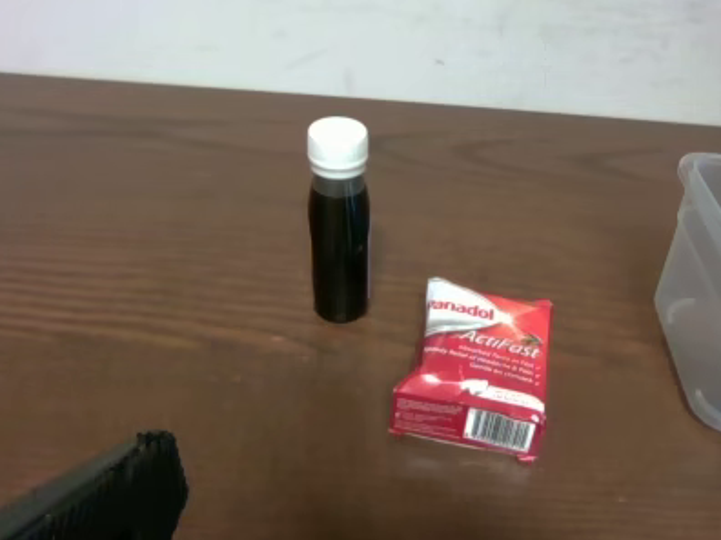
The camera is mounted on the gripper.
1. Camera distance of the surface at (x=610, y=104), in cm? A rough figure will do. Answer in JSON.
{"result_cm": 57}
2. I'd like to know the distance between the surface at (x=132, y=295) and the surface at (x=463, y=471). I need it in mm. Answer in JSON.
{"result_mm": 219}
